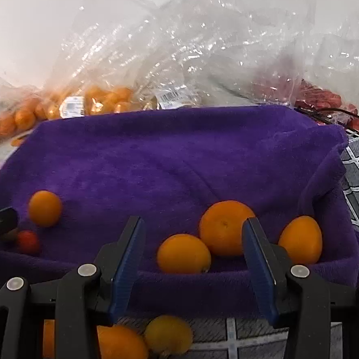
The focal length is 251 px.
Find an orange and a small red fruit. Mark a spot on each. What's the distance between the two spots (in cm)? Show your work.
Orange: at (185, 253), depth ≈ 14.6 cm
Small red fruit: at (26, 239), depth ≈ 16.4 cm
Difference in the image plane ≈ 13.1 cm
Depth difference = 16.4 - 14.6 = 1.8 cm
Total distance = √(difference in the image plane² + depth difference²) = √(13.1² + 1.8²) = 13.2 cm
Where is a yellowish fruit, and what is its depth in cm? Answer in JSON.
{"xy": [167, 335], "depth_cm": 11.3}
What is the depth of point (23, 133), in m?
0.363
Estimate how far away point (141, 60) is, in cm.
34.2
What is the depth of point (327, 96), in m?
0.309
